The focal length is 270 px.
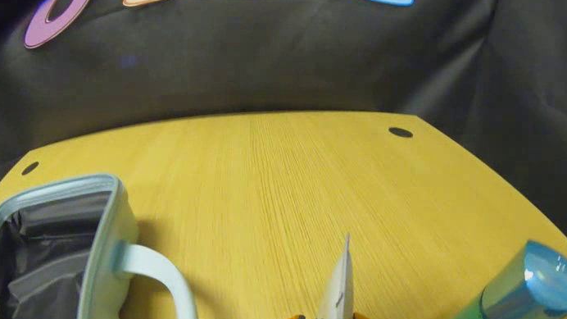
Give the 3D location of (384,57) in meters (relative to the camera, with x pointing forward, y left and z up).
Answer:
(0.570, -0.229, 0.296)

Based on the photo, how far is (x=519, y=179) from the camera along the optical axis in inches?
22.90

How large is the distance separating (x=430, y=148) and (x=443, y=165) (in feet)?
0.25

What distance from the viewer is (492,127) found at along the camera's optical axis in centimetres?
57.8

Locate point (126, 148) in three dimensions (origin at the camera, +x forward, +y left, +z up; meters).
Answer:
(0.458, 0.314, 0.041)

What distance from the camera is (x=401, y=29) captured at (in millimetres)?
526

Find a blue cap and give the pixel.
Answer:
[513, 309]

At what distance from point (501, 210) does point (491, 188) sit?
2.76 inches

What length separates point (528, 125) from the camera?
527mm

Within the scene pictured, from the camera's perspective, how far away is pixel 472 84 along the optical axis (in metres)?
0.58

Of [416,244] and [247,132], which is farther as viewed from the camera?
[247,132]

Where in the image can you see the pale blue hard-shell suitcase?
(53, 297)

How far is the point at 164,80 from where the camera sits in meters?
0.52

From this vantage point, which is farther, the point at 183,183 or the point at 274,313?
the point at 183,183

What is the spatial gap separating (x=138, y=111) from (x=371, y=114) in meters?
0.57

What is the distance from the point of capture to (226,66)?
52.8cm

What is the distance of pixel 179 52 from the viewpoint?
48.6cm

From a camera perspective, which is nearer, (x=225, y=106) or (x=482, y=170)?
(x=482, y=170)

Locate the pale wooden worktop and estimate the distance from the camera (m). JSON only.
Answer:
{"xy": [299, 190], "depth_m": 0.329}

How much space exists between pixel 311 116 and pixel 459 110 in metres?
0.43
